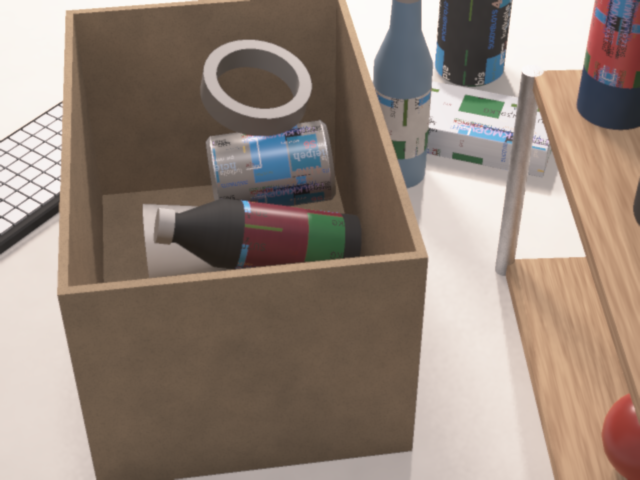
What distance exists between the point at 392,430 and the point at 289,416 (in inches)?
3.55

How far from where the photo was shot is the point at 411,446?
0.969 m

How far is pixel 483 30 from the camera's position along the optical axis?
1315 millimetres

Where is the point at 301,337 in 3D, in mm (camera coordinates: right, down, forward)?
(-14, 72, 862)

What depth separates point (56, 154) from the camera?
4.094 feet

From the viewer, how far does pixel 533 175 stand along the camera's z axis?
1.246 m

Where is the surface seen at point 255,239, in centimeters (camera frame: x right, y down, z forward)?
(-5.4, 0.0, 97.7)

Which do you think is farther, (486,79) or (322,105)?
(486,79)

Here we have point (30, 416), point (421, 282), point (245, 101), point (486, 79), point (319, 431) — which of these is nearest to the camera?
point (421, 282)

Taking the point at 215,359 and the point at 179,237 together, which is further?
the point at 179,237

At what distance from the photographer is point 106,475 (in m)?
0.935

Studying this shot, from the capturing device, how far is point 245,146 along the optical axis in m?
1.040

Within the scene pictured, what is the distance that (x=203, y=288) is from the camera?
81.4 cm

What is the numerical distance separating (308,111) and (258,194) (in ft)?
0.575

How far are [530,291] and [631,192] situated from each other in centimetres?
24.9

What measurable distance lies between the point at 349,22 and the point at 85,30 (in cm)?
24.7

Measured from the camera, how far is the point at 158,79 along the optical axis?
1.135 metres
